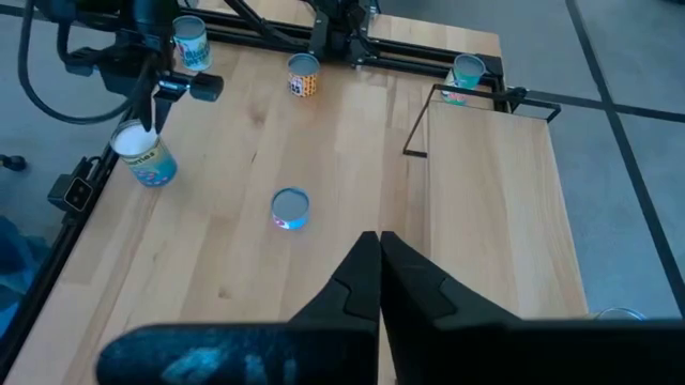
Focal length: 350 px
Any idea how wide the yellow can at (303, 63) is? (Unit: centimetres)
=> 5.5 centimetres
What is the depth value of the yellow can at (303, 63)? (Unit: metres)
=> 0.690 metres
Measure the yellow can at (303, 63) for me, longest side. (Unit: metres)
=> 0.084 metres
